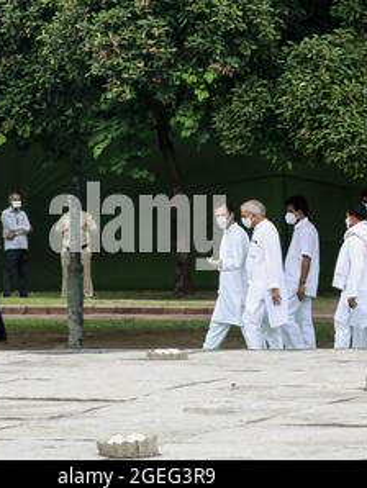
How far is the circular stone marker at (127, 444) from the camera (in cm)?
1197.7
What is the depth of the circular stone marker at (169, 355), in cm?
1992.2
